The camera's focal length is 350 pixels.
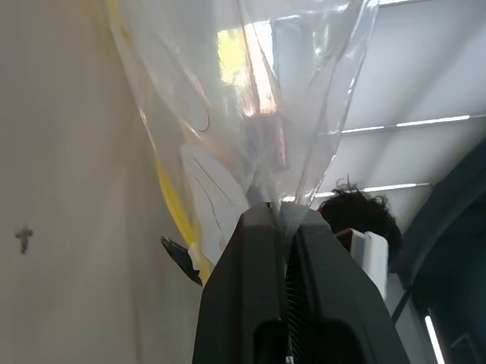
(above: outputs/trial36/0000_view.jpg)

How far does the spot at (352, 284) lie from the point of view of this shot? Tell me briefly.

Roughly 6.6 centimeters from the viewpoint.

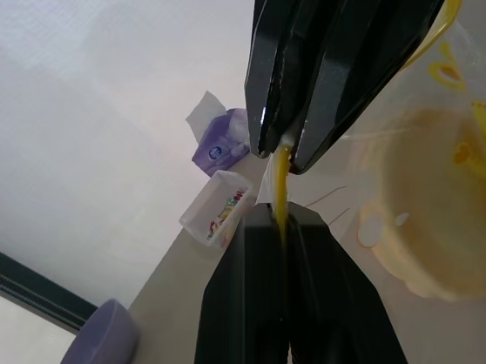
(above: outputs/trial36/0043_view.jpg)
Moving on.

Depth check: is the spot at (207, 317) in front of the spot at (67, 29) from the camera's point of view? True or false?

True.

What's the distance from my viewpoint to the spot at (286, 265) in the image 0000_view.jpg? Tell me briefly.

Somewhere near 7.8 centimeters.

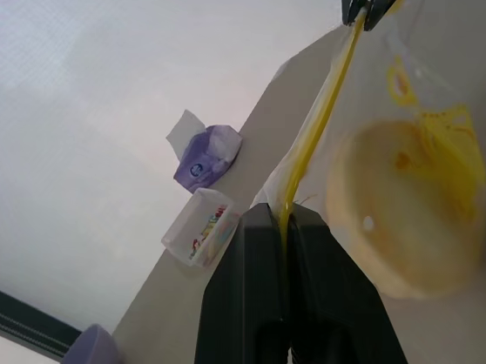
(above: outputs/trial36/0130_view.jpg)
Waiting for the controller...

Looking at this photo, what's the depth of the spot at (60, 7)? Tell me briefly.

It's about 73.4 centimeters away.

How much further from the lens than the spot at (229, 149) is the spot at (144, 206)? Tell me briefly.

It's 21.2 centimeters farther away.

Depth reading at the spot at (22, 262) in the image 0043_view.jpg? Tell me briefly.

Its depth is about 77.5 centimeters.

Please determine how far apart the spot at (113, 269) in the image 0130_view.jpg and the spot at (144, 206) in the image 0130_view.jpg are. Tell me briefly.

16.9 centimeters

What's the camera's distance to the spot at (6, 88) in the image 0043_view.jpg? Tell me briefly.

Roughly 72.8 centimeters from the viewpoint.

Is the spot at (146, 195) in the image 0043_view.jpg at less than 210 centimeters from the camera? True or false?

True.

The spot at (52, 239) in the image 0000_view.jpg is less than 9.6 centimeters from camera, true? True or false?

False.

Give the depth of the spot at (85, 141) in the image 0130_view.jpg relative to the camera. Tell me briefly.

80.2 centimeters or so.

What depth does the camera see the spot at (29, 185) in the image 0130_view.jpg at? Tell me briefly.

Roughly 76.3 centimeters.

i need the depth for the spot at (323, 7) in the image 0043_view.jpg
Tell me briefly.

Roughly 6.6 centimeters from the viewpoint.

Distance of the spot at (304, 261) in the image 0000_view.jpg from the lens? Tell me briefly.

It's about 7.0 centimeters away.

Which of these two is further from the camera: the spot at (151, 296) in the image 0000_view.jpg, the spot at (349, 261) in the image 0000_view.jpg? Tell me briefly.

The spot at (151, 296) in the image 0000_view.jpg is more distant.

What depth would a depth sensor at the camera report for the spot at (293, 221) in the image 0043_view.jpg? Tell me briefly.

Approximately 7.8 centimeters.

